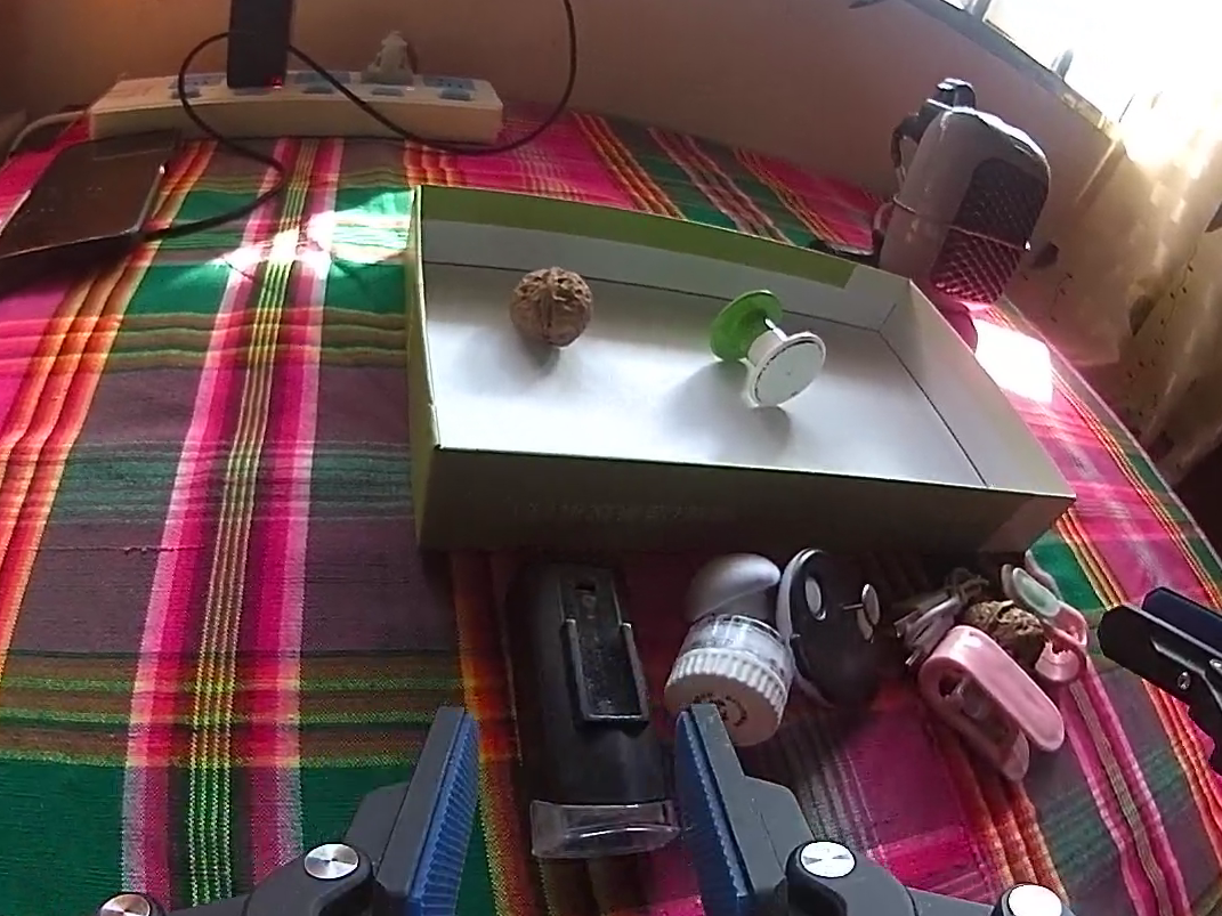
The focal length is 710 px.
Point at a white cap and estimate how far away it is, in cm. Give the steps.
Pixel: (729, 674)
Opposite edges: (680, 650), (788, 699)
Size in the image = √((788 - 680)² + (699 - 650)²) = 119 px
Physical size ≈ 2.6 cm
Depth = focal length · physical size / size in the image = 710 · 2.6 / 119 = 15.5 cm
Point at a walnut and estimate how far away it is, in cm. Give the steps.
Pixel: (552, 306)
Opposite edges: (509, 307), (592, 307)
Size in the image = 592 - 509 = 83 px
Physical size ≈ 2.8 cm
Depth = focal length · physical size / size in the image = 710 · 2.8 / 83 = 24.0 cm
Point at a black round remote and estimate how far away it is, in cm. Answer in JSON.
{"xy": [832, 623], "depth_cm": 16.7}
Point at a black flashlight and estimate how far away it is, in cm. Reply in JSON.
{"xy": [592, 708], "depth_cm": 13.4}
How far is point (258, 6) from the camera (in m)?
0.28
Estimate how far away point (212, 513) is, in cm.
16.6
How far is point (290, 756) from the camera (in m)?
0.13
